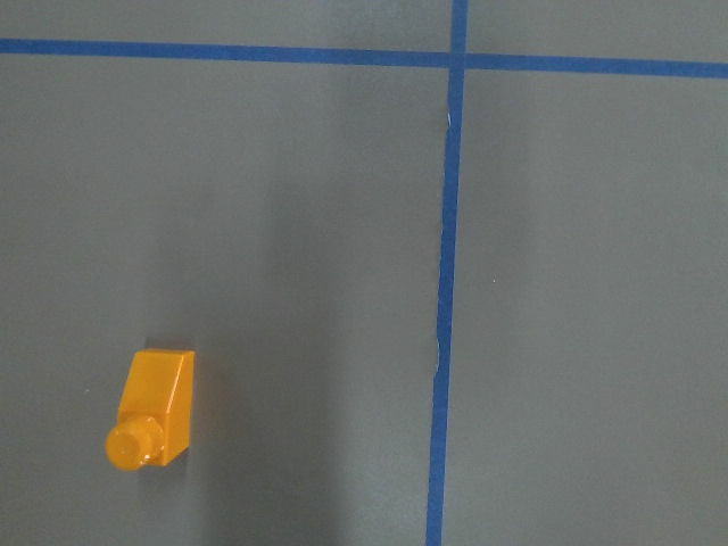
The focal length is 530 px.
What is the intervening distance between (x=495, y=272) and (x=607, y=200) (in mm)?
86

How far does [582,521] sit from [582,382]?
0.09 m

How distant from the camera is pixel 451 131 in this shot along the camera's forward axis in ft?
1.13

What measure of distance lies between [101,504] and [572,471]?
30.8cm

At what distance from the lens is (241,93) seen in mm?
349

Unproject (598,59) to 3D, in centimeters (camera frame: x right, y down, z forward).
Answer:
(15.2, -13.8, 34.2)

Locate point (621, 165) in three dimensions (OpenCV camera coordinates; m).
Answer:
(0.166, -0.069, 0.340)

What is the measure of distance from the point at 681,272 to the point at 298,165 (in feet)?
0.84

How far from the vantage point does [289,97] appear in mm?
348

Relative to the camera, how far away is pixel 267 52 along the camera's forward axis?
34.8cm

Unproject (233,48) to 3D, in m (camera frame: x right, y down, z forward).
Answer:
(-0.087, -0.148, 0.349)

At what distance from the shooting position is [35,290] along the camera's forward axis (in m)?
0.35

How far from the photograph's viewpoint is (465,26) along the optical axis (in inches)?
13.57

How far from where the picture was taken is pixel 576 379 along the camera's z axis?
339 mm

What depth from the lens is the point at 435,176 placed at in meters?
0.34

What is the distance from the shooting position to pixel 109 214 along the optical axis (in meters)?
0.35

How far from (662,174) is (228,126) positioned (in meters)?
0.28

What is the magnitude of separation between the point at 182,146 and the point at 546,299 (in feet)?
0.85
